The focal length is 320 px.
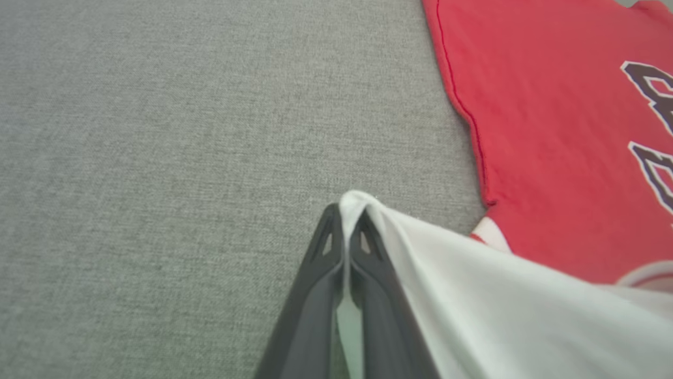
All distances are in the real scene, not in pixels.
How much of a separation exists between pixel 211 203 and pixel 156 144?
4.1cm

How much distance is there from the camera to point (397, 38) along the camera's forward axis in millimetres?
197

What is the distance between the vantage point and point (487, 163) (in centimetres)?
14.0

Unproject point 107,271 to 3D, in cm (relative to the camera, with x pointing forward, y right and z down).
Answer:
(10.6, -7.8, 2.8)

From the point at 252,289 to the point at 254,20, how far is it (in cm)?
16.8

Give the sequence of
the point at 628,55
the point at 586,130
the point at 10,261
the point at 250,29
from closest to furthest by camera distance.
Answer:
the point at 10,261 → the point at 586,130 → the point at 250,29 → the point at 628,55

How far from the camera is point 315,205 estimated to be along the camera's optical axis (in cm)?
12.6

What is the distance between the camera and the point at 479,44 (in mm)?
202

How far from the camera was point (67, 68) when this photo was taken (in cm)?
16.1

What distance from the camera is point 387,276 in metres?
0.074

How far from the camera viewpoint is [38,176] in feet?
0.406

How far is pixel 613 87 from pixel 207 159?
235 mm

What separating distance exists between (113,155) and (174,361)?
88 millimetres

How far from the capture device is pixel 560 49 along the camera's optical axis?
210 mm

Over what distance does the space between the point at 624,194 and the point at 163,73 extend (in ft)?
0.755

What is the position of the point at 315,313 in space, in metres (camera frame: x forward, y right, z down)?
(0.064, -0.004, 0.025)

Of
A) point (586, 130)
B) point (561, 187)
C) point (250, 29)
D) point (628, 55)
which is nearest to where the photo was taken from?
point (561, 187)

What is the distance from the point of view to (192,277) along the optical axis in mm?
108

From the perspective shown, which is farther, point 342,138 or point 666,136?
point 666,136

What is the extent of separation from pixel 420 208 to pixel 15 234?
152 mm

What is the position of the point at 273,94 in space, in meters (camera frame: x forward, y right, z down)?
(0.158, -0.031, -0.048)

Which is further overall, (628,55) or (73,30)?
(628,55)

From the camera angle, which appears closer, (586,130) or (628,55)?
(586,130)
